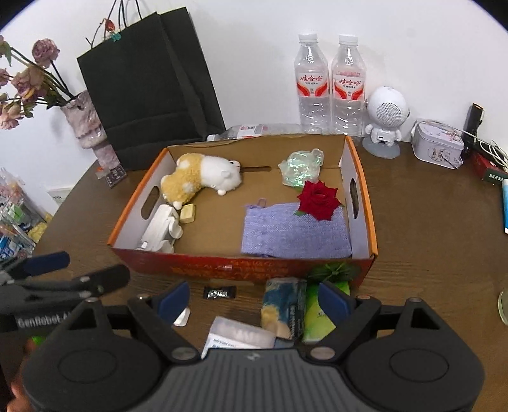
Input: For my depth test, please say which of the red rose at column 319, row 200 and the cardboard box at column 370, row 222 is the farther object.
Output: red rose
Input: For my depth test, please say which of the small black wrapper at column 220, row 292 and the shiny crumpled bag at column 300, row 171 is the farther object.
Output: shiny crumpled bag
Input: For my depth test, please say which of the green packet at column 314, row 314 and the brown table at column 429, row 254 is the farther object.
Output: brown table
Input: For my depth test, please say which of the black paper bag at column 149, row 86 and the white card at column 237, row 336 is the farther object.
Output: black paper bag
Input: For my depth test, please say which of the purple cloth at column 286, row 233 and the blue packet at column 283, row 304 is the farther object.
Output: purple cloth
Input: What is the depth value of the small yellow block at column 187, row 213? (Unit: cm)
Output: 36.5
